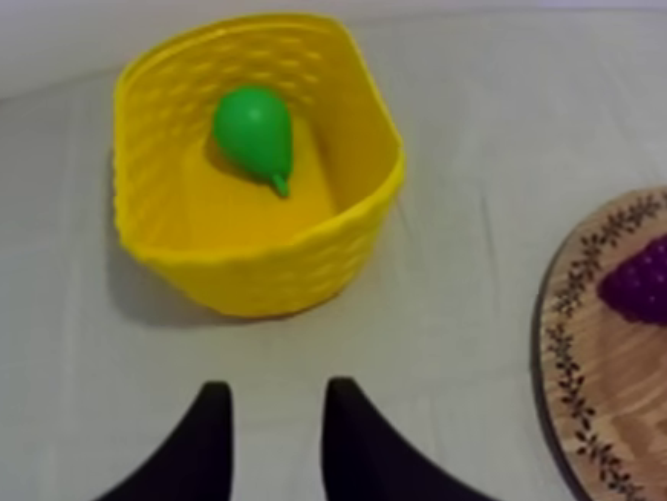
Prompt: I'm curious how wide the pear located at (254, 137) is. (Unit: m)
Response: Roughly 0.067 m.

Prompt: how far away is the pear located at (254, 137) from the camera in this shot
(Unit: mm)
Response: Roughly 469 mm.

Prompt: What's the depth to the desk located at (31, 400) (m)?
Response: Roughly 0.454 m.

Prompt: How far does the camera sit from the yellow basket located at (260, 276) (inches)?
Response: Roughly 14.9 in.

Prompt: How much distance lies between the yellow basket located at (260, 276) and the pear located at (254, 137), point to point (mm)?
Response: Roughly 148 mm.

